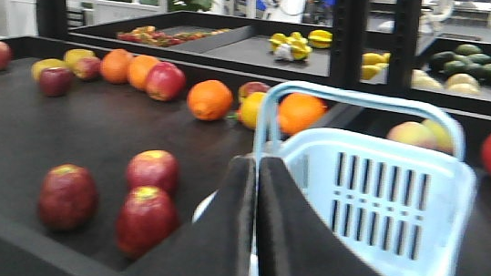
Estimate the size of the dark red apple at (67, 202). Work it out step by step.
Physical span ≈ 8.2 cm
Endpoints: (67, 164), (67, 230)
Span in pixels = 230 − 164 = 66 px
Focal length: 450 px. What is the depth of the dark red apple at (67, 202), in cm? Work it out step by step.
Depth = focal length × physical span / span in pixels = 450 × 8.2 / 66 = 55.9 cm
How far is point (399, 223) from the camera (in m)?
0.530
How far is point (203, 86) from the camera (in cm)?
98.1
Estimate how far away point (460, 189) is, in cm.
45.2
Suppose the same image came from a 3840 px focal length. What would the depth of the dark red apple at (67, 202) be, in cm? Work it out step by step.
Depth = focal length × physical span / span in pixels = 3840 × 8.2 / 66 = 477.1 cm
